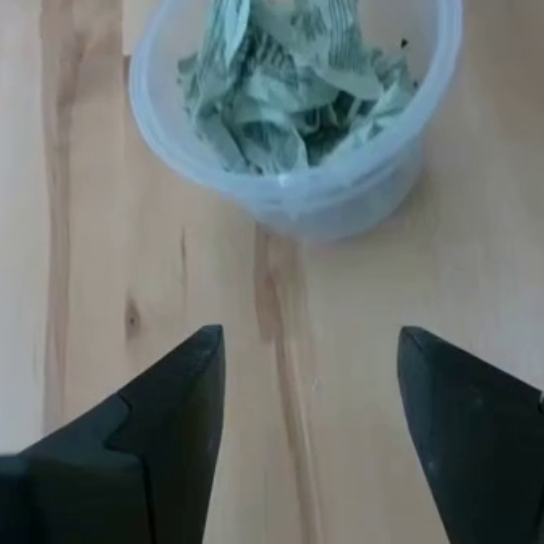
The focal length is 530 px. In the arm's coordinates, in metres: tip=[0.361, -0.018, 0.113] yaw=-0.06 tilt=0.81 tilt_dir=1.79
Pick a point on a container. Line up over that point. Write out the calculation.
Container: pixel (284, 204)
Going straight down, the gripper lands at: (368, 415)
Offset right in the image ≈ -0.013 m
Offset up in the image ≈ 0.054 m
Image right, in the arm's axes = (cos(yaw), sin(yaw)) = (cos(-0.06), sin(-0.06)) = (0.998, -0.060)
Image up, in the arm's axes = (-sin(yaw), cos(yaw)) = (0.060, 0.998)
Move = offset right × image right + offset up × image up = -0.013 × (0.998, -0.060) + 0.054 × (0.060, 0.998) = (-0.010, 0.055) m
New position = tip + move = (0.361, -0.018) + (-0.010, 0.055) = (0.351, 0.037) m
Distance to move = √((-0.010)² + 0.055²) = 0.056 m
Lined up to begin with (within 0.02 m)? 0.056 ≥ 0.02, so no
